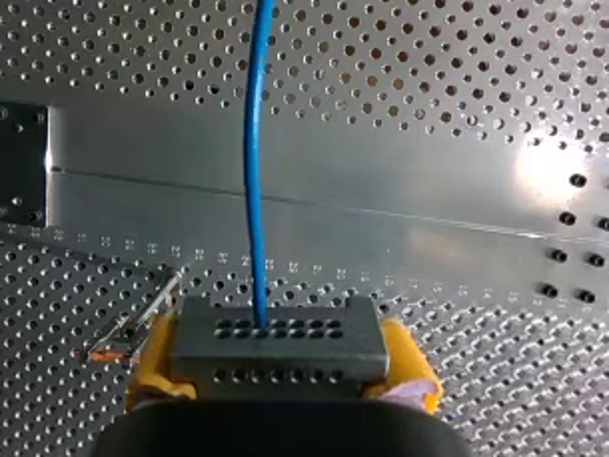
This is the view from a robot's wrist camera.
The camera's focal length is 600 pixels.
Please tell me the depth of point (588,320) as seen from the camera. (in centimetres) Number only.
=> 50.4
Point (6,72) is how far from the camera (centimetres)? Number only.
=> 47.0
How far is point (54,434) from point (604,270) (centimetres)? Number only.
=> 49.5
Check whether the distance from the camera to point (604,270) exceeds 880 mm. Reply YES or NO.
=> NO
